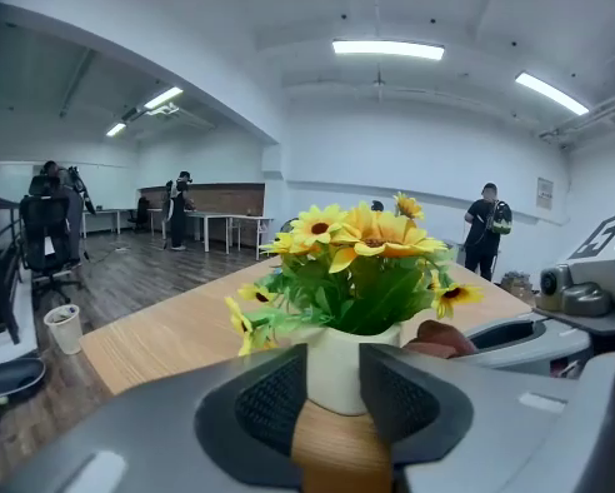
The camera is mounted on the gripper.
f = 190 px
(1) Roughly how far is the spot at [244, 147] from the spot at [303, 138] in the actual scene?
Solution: Approx. 1295mm.
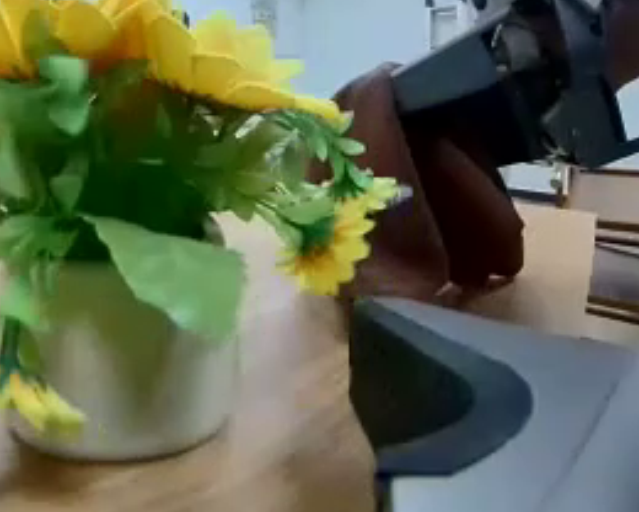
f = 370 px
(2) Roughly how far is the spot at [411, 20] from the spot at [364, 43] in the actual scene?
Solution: Approx. 590mm.
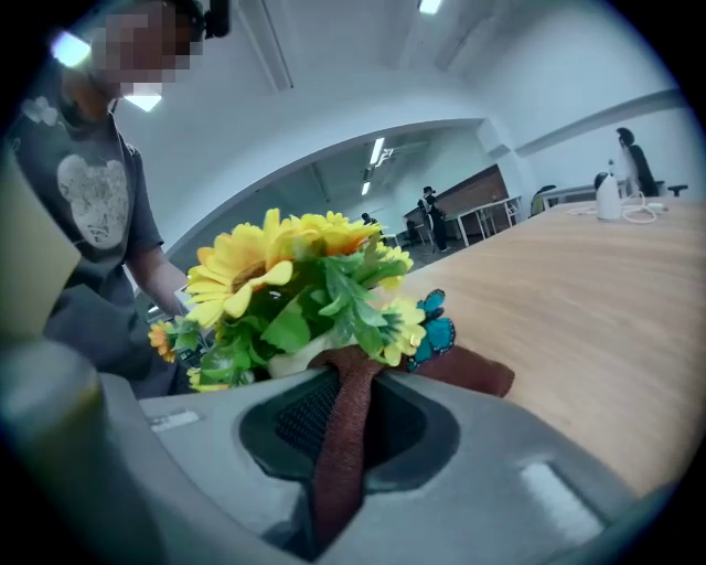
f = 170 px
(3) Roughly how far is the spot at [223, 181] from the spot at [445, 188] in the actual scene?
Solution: Approx. 4657mm.
